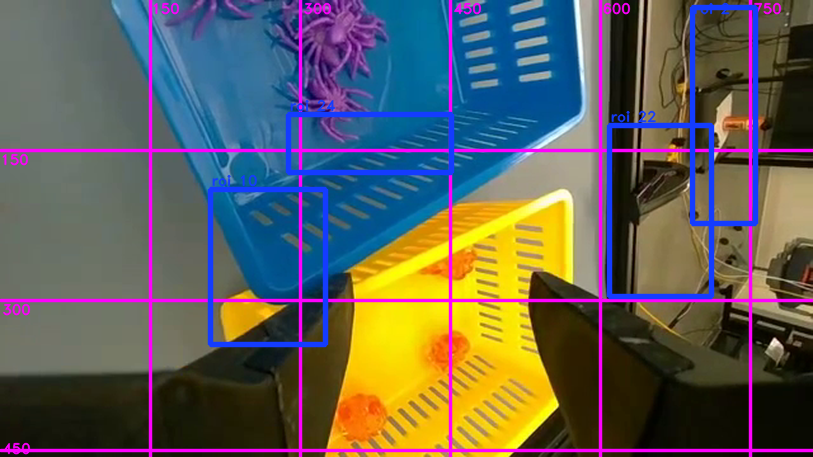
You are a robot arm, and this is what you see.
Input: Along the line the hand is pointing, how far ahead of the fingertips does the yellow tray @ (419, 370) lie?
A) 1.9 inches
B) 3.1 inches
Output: B
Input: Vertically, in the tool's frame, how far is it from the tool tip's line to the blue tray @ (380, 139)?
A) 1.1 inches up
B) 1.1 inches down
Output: A
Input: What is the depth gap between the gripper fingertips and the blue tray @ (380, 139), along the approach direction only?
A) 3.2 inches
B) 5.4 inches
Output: A
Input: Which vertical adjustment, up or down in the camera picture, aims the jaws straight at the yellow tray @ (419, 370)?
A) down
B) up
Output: A
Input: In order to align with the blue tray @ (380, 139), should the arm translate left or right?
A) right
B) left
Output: B
